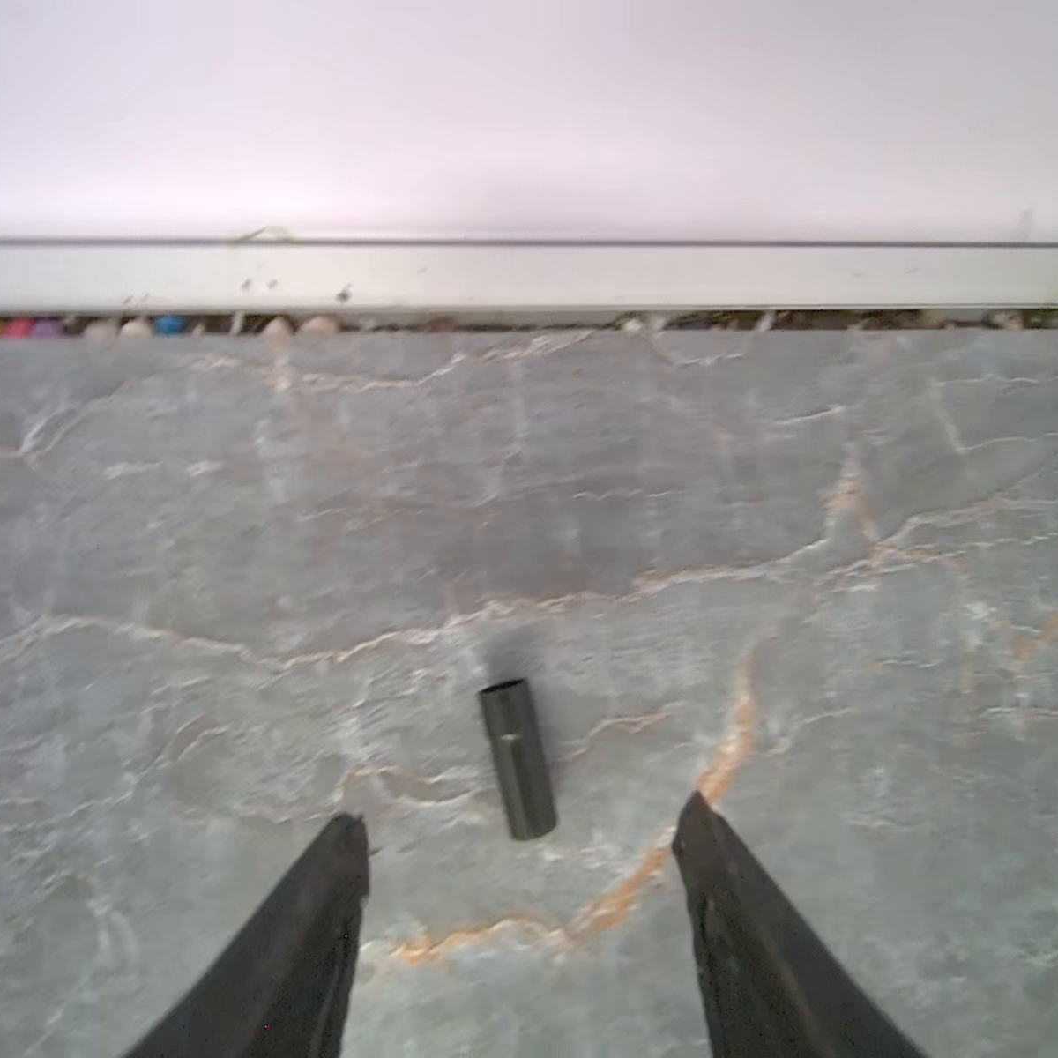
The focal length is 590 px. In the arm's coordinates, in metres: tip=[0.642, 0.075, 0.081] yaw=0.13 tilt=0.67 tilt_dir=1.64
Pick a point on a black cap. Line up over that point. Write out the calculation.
Black cap: at (518, 761)
Spot straight below the gripper: (507, 766)
Offset right in the image ≈ 0.003 m
Offset up in the image ≈ 0.002 m
Image right, in the arm's axes = (cos(yaw), sin(yaw)) = (cos(0.13), sin(0.13)) = (0.992, 0.130)
Image up, in the arm's axes = (-sin(yaw), cos(yaw)) = (-0.130, 0.992)
Move = offset right × image right + offset up × image up = 0.003 × (0.992, 0.130) + 0.002 × (-0.130, 0.992) = (0.003, 0.002) m
New position = tip + move = (0.642, 0.075) + (0.003, 0.002) = (0.645, 0.077) m
Distance to move = √(0.003² + 0.002²) = 0.004 m
Lined up to begin with (within 0.02 m)? 0.004 < 0.02, so yes
